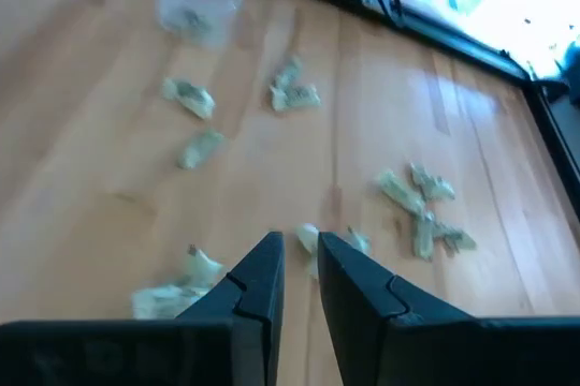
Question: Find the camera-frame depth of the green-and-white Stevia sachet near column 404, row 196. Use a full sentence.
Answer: In this image, the depth of the green-and-white Stevia sachet near column 404, row 196 is roughly 13.9 inches.

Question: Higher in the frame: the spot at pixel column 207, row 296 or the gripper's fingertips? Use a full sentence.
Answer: In the frame, the gripper's fingertips appear higher than the spot at pixel column 207, row 296.

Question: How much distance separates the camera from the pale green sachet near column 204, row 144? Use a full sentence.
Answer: The camera sees the pale green sachet near column 204, row 144 at a depth of 12.0 inches.

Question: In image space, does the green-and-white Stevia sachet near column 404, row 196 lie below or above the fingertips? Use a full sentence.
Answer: The green-and-white Stevia sachet near column 404, row 196 appears above the fingertips in the picture.

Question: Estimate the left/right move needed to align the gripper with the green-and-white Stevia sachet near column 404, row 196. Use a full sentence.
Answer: The lateral move that lines the hand up with the green-and-white Stevia sachet near column 404, row 196 is 4.7 inches right.

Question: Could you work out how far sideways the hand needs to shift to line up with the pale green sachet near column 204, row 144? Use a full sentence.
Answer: Seen from the wrist camera, the pale green sachet near column 204, row 144 is offset from the fingertips by 2.8 inches left.

